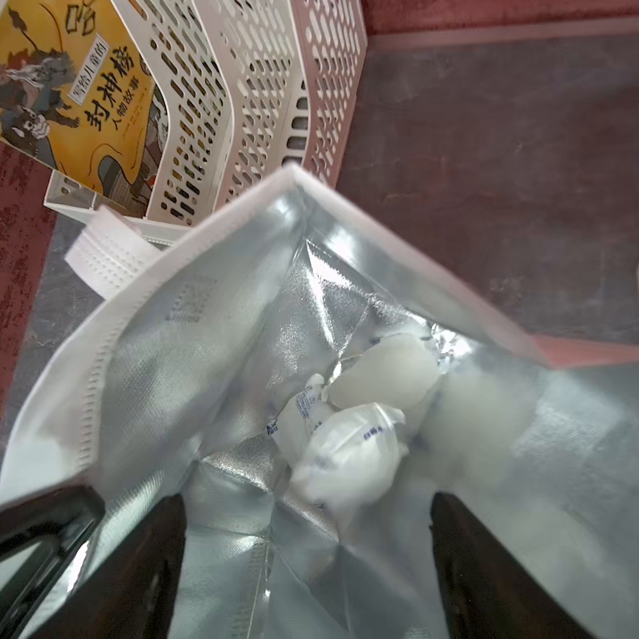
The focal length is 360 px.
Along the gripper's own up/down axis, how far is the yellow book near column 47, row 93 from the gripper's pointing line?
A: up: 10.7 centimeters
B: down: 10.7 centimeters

A

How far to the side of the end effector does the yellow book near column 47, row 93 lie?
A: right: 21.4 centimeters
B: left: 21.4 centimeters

B

